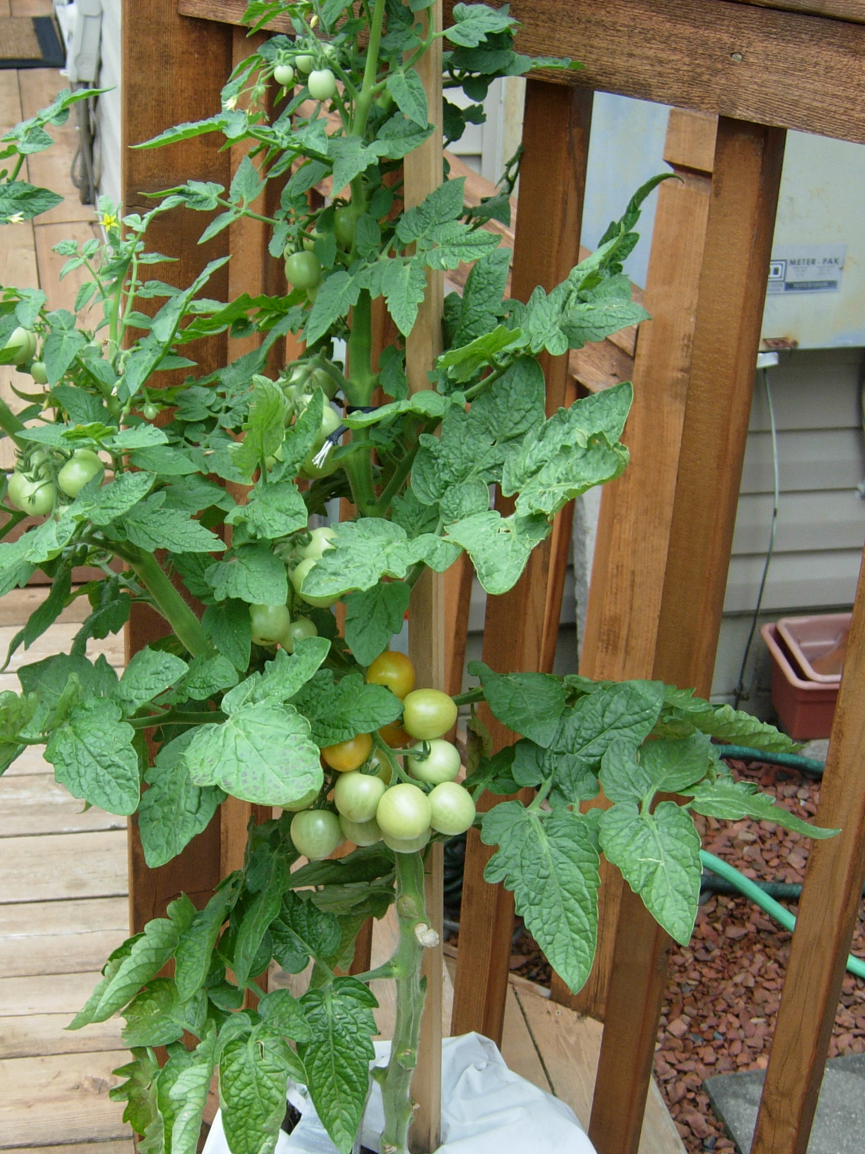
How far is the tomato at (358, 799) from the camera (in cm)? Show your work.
Endpoints: (331, 793), (383, 793)
Real size ≈ 3.4 cm
Size in pixels = 383 − 331 = 52 px
Focal length ≈ 1890 px
Depth = focal length × real size ÷ size in pixels = 1890 × 3.4 ÷ 52 = 123.6 cm
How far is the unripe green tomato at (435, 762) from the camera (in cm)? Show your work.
Endpoints: (407, 767), (463, 767)
Real size ≈ 3.7 cm
Size in pixels = 463 − 407 = 56 px
Depth = focal length × real size ÷ size in pixels = 1890 × 3.7 ÷ 56 = 124.9 cm
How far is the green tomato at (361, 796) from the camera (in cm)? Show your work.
Endpoints: (331, 794), (383, 794)
Real size ≈ 3.4 cm
Size in pixels = 383 − 331 = 52 px
Depth = focal length × real size ÷ size in pixels = 1890 × 3.4 ÷ 52 = 123.6 cm
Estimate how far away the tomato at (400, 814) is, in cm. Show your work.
Endpoints: (403, 782), (403, 839)
Real size ≈ 3.8 cm
Size in pixels = 839 − 782 = 57 px
Depth = focal length × real size ÷ size in pixels = 1890 × 3.8 ÷ 57 = 126.0 cm
